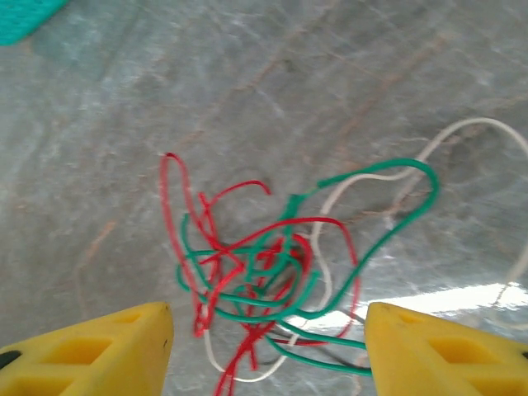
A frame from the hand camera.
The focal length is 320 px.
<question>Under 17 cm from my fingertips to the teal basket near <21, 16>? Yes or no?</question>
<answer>no</answer>
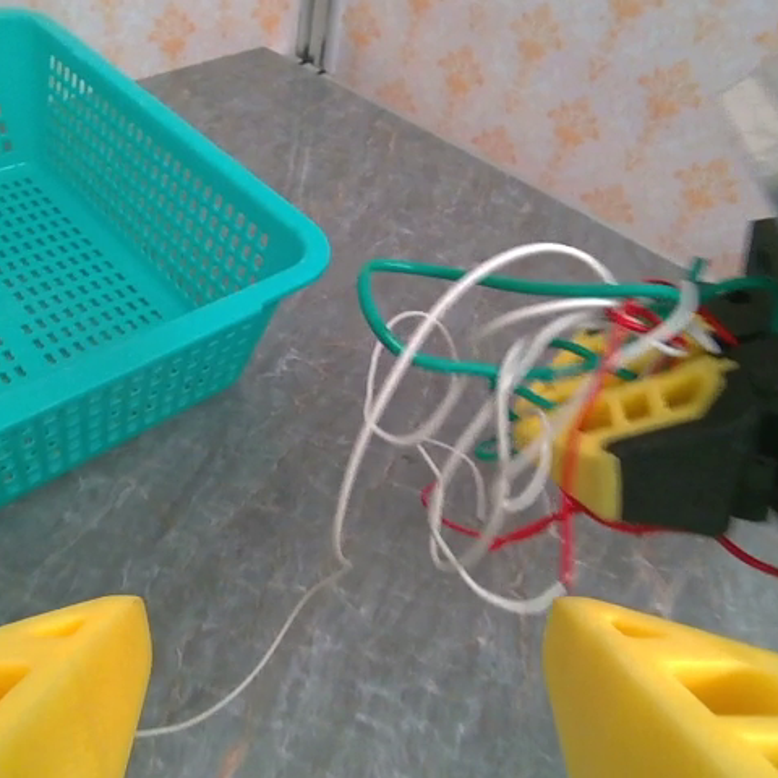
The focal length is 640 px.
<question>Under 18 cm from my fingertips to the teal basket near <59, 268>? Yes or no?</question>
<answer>no</answer>
